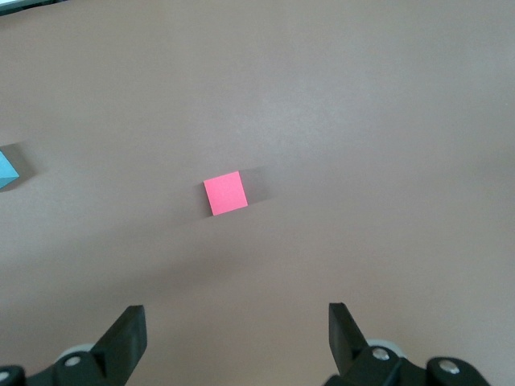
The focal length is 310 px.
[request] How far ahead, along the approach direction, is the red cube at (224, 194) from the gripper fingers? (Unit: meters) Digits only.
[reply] 0.350
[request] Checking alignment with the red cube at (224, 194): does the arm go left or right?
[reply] left
